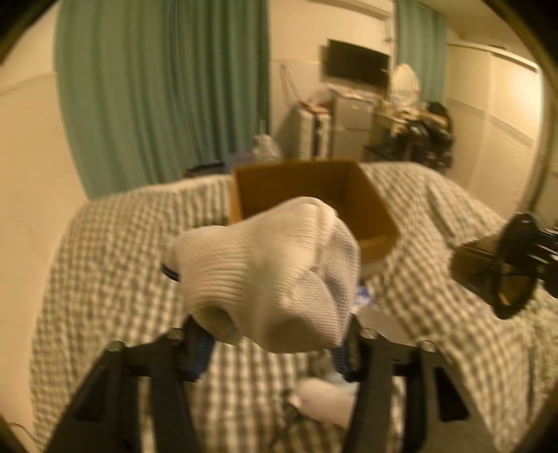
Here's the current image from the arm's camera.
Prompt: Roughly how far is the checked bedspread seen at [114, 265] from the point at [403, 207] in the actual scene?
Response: 56.9 centimetres.

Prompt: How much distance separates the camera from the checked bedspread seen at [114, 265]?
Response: 30.8 centimetres.

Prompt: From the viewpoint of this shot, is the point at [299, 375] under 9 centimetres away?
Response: No.

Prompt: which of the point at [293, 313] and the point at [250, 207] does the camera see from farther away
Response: The point at [250, 207].

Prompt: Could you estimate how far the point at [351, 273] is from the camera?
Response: 7.6 centimetres.

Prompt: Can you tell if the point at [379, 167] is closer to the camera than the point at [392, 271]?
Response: No.

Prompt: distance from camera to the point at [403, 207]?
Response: 38.2 centimetres.

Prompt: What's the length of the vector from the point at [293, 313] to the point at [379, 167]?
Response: 55.4 centimetres.

